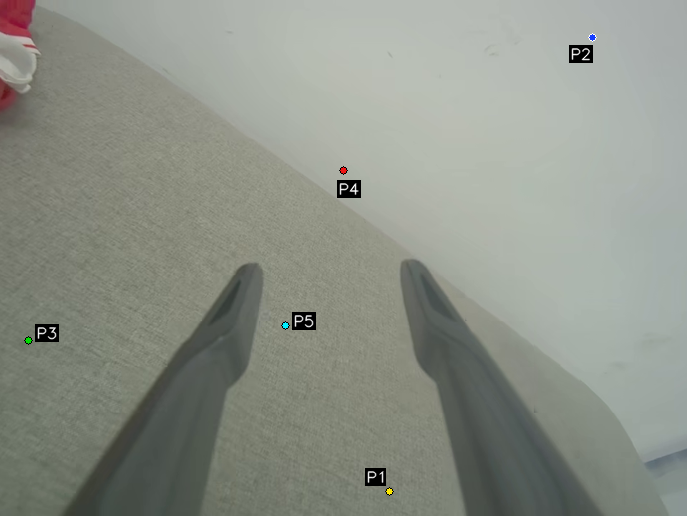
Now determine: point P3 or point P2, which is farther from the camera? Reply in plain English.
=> It's point P2.
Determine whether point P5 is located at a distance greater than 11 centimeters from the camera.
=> yes
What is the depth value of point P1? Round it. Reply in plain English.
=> About 23 centimeters.
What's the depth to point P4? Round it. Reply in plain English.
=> 61 centimeters, roughly.
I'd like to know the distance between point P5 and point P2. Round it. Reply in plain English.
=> Around 56 centimeters, point to point.
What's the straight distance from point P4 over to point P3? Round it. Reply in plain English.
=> About 51 centimeters.
